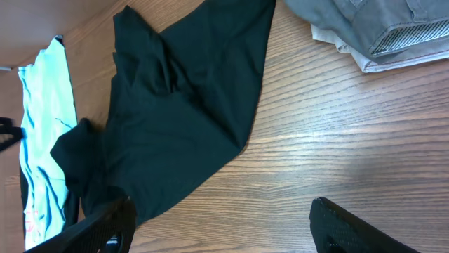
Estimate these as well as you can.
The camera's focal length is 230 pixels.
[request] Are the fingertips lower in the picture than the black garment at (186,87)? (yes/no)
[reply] yes
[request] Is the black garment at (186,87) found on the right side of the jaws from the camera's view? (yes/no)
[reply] no
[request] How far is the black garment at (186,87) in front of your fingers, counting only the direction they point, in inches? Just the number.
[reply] 13.0
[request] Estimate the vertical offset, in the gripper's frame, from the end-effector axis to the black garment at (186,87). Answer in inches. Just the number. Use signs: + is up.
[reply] -1.5
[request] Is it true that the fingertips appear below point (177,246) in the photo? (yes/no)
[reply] no
